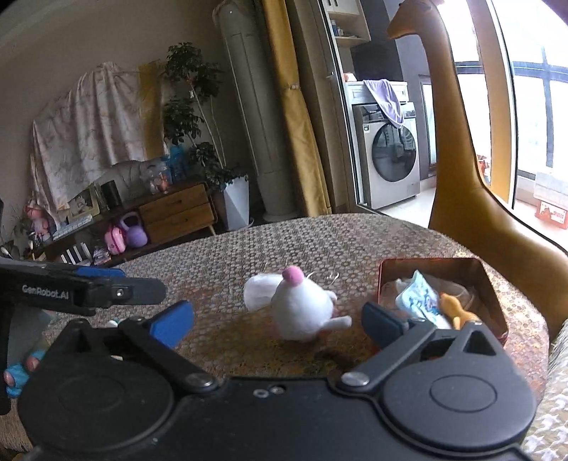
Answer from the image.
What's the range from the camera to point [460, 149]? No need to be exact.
Somewhere near 69 centimetres.
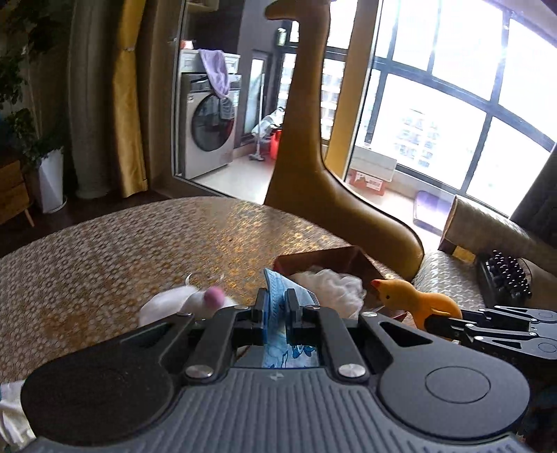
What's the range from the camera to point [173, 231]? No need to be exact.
Somewhere near 58 centimetres.
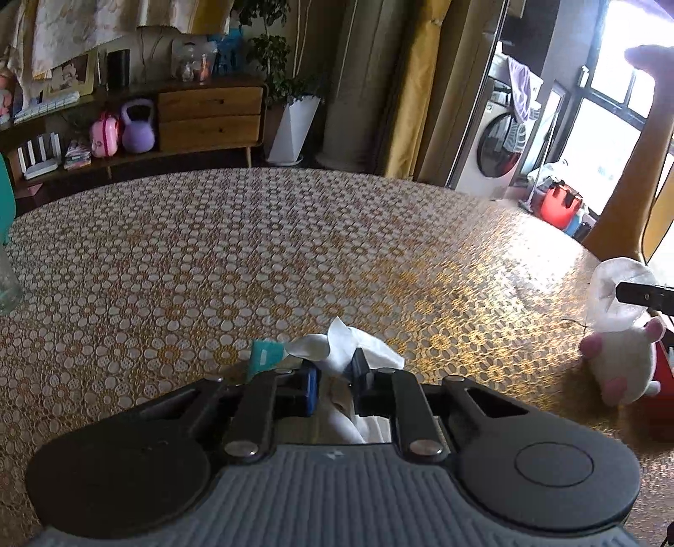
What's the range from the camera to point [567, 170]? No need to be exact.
Somewhere near 215 centimetres.
